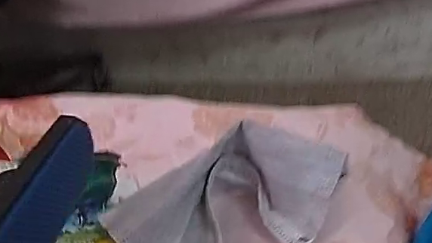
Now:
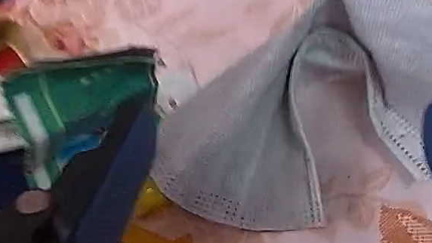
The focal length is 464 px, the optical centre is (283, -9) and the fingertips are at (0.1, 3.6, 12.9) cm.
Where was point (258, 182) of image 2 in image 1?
out of view
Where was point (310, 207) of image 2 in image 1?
out of view
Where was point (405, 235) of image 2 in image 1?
out of view
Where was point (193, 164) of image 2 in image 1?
[139, 234]
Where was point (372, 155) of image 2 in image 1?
[260, 240]
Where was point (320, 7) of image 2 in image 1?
[228, 139]
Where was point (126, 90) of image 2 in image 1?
[95, 182]
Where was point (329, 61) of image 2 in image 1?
[233, 178]
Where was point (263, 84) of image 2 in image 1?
[188, 185]
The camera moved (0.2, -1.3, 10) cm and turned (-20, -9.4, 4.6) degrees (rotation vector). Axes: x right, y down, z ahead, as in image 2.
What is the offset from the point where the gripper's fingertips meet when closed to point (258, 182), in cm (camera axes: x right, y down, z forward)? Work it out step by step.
Same point in image 1: out of view, so can't triangulate
Depth by eye ≈ 15.9 cm
Right of the camera ≈ -0.9 cm
Down from the camera ≈ 7.0 cm
From the fingertips = (right, down, depth) − fingertips = (-0.9, 7.0, 15.9) − (0.1, 3.6, 12.9) = (-1.0, 3.4, 3.0) cm
Would closing now pinch that exact spot? no
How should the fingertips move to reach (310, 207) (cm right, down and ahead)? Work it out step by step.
Same point in image 1: out of view, so can't triangulate
Depth by eye ≈ 15.8 cm
Right of the camera ≈ 1.0 cm
Down from the camera ≈ 8.0 cm
From the fingertips = (right, down, depth) − fingertips = (1.0, 8.0, 15.8) − (0.1, 3.6, 12.9) = (0.9, 4.4, 2.9) cm
Would closing now pinch that exact spot? no
